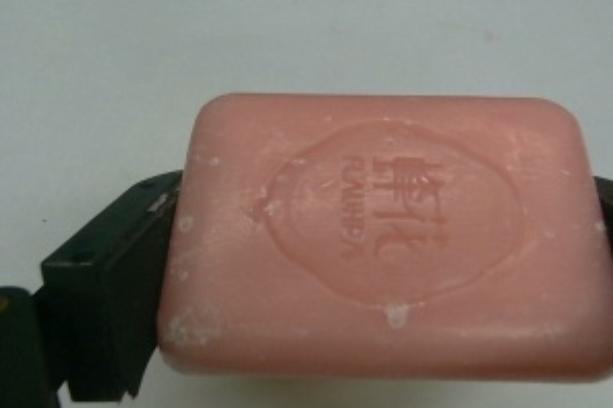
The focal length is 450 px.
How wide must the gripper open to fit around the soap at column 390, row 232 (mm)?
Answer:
Just about 49 millimeters.
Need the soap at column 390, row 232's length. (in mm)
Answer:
75 millimeters.
